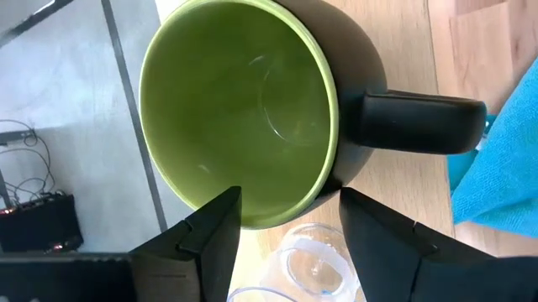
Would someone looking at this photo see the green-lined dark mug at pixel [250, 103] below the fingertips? No.
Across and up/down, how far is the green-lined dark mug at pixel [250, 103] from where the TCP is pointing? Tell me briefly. Roughly 0.8 inches left and 1.2 inches up.
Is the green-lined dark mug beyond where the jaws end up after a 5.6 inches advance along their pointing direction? No.
